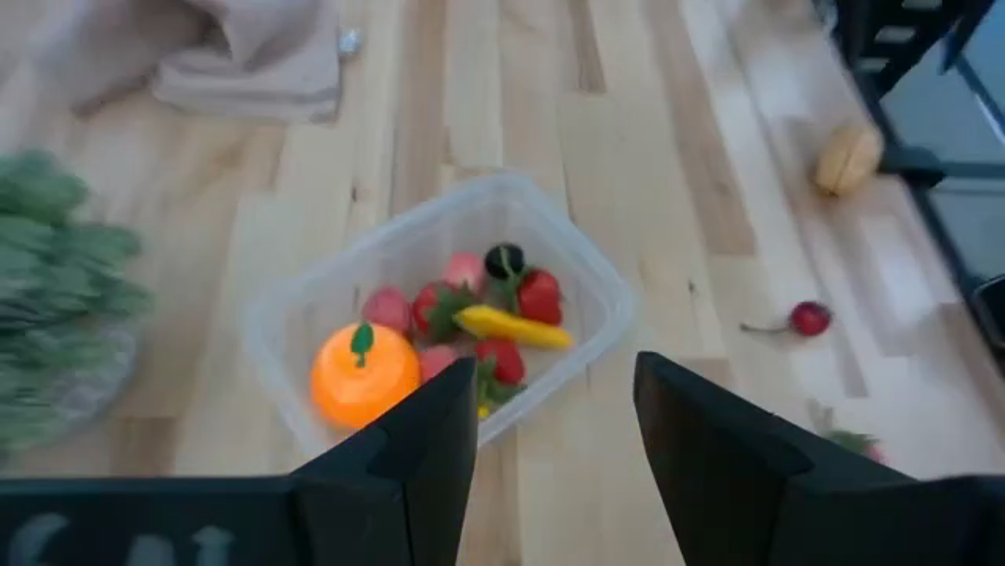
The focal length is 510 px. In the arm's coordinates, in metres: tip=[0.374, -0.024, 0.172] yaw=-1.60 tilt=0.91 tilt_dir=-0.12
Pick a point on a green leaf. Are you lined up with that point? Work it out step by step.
Green leaf: at (363, 338)
Where the gripper would land if lowered vertically: (489, 509)
Error right in the image ≈ -0.066 m
Error up in the image ≈ 0.067 m
Image right, in the arm's axes = (cos(yaw), sin(yaw)) = (cos(-1.60), sin(-1.60)) = (-0.029, -1.000)
Image up, in the arm's axes = (-sin(yaw), cos(yaw)) = (1.000, -0.029)
Move = error right × image right + error up × image up = -0.066 × (-0.029, -1.000) + 0.067 × (1.000, -0.029) = (0.069, 0.064) m
Target = tip + move = (0.374, -0.024) + (0.069, 0.064) = (0.443, 0.040) m
Distance to move = √(0.069² + 0.064²) = 0.094 m
Lined up (within 0.02 m)? 0.094 ≥ 0.02, so no
